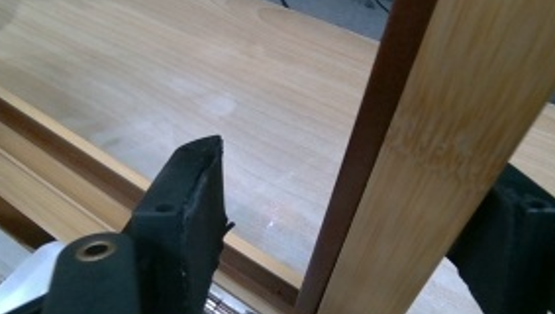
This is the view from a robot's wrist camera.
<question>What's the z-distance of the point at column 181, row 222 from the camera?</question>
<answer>~2.8 inches</answer>
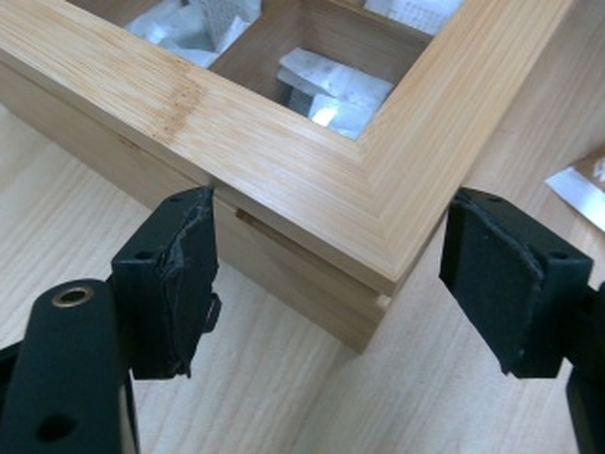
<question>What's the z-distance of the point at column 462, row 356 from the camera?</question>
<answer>~6.2 inches</answer>
